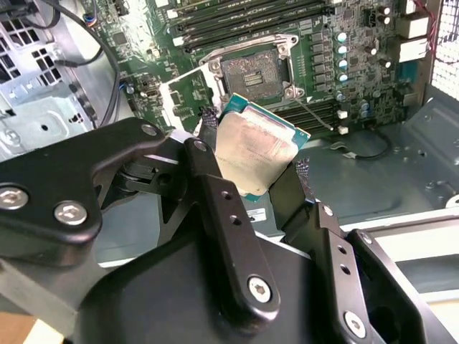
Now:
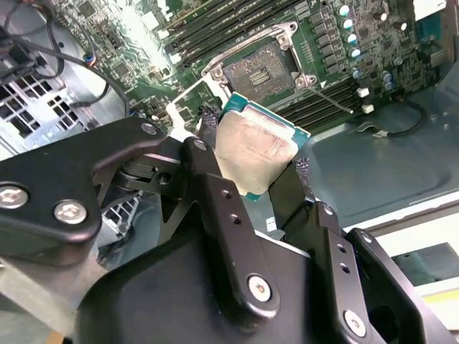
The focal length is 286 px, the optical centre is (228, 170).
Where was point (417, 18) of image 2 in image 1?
[400, 60]
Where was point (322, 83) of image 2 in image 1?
[308, 98]
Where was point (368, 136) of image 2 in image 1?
[338, 155]
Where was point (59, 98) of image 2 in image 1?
[44, 51]
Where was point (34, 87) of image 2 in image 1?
[20, 33]
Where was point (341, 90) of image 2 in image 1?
[323, 108]
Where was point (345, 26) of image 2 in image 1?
[339, 51]
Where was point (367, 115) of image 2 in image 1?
[341, 135]
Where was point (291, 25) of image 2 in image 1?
[293, 38]
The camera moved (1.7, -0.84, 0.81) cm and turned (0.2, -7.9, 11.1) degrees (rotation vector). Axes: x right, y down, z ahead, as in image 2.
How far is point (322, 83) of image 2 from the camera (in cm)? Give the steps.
Same point in image 1: (308, 98)
Lens distortion: small
Corrected for the turn = (308, 98) rotated by (-0.2, 7.9, -11.1) degrees = (336, 77)
Shift in x = 336 − 322 = 14 px
Pixels from centre = 336 − 228 = 108 px
Depth = (focal length × move right − pixels from centre × move ahead) ÷ shift = (286 × 1.7 − 108 × 0.81) ÷ 14 = (486.2 − 87.48) ÷ 14 = 398.72 ÷ 14 = 28.5 cm
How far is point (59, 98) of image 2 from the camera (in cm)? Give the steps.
Same point in image 1: (44, 51)
Lens distortion: small
Corrected for the turn = (44, 51) rotated by (-0.2, 7.9, -11.1) degrees = (78, 92)
Shift in x = 78 − 59 = 19 px
Pixels from centre = 78 − 228 = -150 px
Depth = (focal length × move right − pixels from centre × move ahead) ÷ shift = (286 × 1.7 − (-150) × 0.81) ÷ 19 = (486.2 − (-121.5)) ÷ 19 = 607.7 ÷ 19 = 32.0 cm
